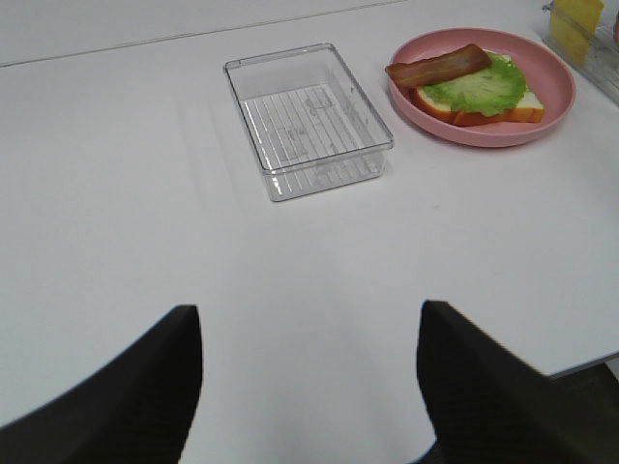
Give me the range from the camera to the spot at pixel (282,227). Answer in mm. 454 millimetres
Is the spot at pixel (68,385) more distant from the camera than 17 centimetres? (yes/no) yes
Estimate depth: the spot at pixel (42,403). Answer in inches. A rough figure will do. 14 inches
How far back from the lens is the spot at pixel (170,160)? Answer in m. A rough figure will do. 0.51 metres
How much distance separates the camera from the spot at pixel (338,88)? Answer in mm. 574 millimetres
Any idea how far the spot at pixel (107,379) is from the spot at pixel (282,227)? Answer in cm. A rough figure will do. 37 centimetres
